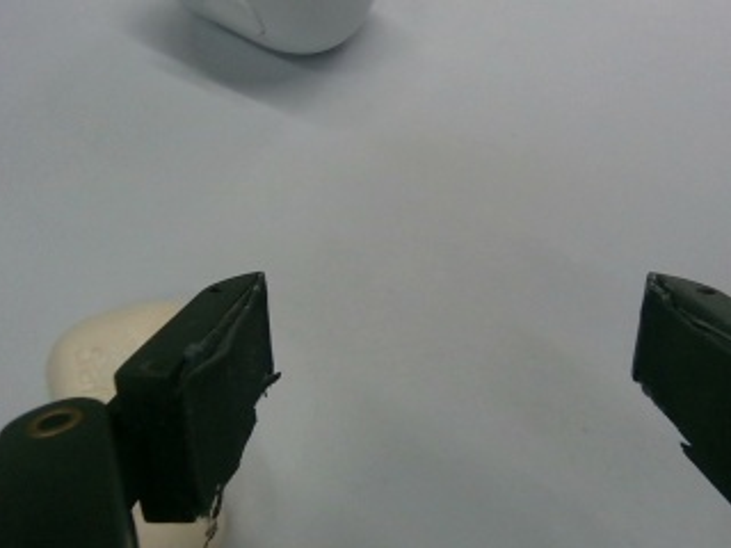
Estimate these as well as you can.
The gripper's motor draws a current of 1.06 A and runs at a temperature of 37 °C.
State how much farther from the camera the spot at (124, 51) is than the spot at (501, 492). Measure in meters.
~0.117 m.

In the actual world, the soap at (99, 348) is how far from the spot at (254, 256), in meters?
~0.070 m.

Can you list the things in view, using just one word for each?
Gripper, soap, surface, white-object

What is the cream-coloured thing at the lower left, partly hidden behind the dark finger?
A bar of soap

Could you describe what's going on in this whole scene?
Two dark gripper fingers with worn edges reach in from the left and right over a smooth, pale surface. A cream-coloured bar that looks like soap lies partly hidden behind the left finger. Part of a rounded white object shows at the top edge.

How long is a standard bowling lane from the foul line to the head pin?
A standard bowling lane is 60 feet, or about 18.3 metres, from the foul line to the head pin.

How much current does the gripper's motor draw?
1.06 A

